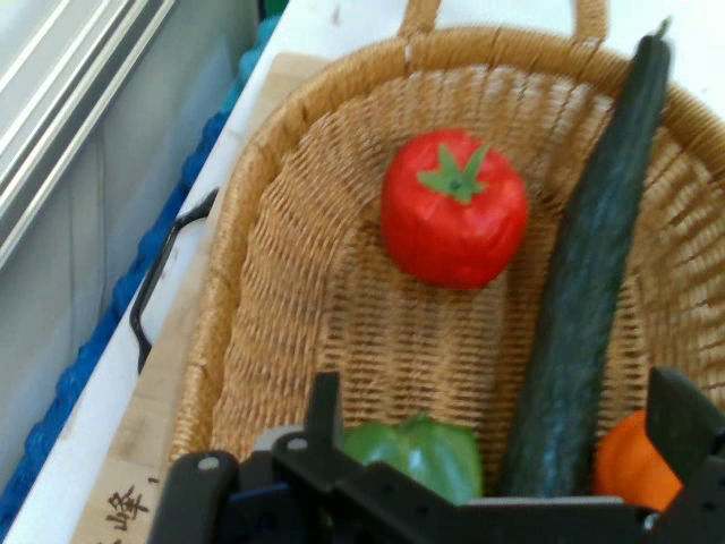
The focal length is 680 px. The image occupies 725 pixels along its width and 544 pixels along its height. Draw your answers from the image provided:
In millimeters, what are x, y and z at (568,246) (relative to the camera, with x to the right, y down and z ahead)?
(97, -12, 325)

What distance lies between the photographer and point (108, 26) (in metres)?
0.547

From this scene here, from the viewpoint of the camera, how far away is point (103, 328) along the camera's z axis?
671 millimetres

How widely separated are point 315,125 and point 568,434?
201mm

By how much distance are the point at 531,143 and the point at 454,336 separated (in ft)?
0.427

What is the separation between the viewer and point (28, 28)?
0.532 meters

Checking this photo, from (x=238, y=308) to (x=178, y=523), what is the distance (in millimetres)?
223

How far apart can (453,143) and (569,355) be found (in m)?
0.118

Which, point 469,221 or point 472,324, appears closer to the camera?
point 469,221

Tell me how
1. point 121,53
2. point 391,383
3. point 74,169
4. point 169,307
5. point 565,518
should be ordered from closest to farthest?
point 565,518
point 391,383
point 169,307
point 121,53
point 74,169

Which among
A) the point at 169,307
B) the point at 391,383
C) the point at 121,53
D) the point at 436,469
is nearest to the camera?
the point at 436,469

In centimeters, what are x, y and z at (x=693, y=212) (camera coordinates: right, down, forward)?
(17.5, -3.2, 36.6)

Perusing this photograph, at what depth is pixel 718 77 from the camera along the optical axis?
488 mm

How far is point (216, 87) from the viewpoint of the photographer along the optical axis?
0.916 m

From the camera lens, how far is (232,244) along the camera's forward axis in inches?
12.51

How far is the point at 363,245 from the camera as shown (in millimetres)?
391

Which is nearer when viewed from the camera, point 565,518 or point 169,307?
point 565,518

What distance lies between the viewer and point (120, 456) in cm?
34.1

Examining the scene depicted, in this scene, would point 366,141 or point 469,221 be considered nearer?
point 469,221

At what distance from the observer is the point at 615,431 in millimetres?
292

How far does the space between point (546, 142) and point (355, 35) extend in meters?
0.179

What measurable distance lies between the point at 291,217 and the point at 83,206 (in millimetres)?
382

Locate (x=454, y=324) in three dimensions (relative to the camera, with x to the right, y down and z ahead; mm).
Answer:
(50, 29, 372)
